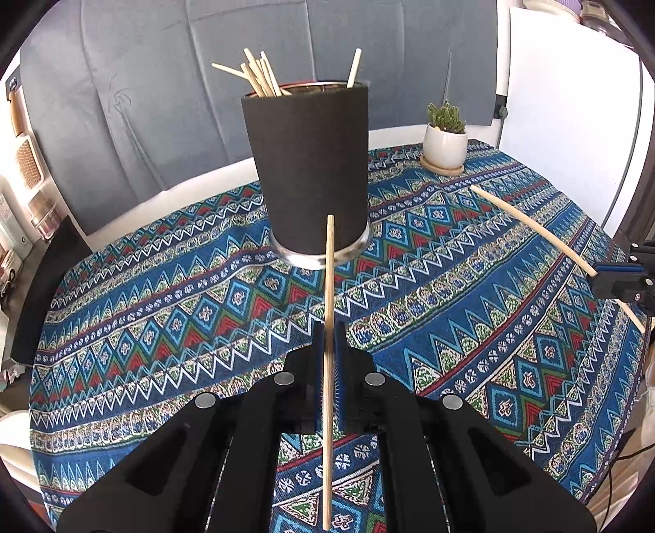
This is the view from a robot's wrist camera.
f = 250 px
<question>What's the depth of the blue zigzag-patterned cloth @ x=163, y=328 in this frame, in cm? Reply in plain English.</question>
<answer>The blue zigzag-patterned cloth @ x=163, y=328 lies at roughly 21.2 centimetres from the camera.</answer>
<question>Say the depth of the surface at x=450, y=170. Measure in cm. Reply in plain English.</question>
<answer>The estimated depth of the surface at x=450, y=170 from the camera is 36.5 centimetres.</answer>
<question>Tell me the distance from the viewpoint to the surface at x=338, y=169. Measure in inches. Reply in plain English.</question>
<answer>Measured from the camera, the surface at x=338, y=169 is 7.4 inches away.</answer>
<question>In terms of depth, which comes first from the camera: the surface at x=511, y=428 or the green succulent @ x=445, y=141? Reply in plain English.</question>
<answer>Comparing the surface at x=511, y=428 with the green succulent @ x=445, y=141, the nearer to the camera is the surface at x=511, y=428.</answer>
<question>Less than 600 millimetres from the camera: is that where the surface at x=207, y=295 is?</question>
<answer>yes</answer>
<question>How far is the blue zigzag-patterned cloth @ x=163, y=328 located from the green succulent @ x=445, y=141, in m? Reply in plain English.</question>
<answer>The estimated distance from the green succulent @ x=445, y=141 to the blue zigzag-patterned cloth @ x=163, y=328 is 0.455 metres.</answer>
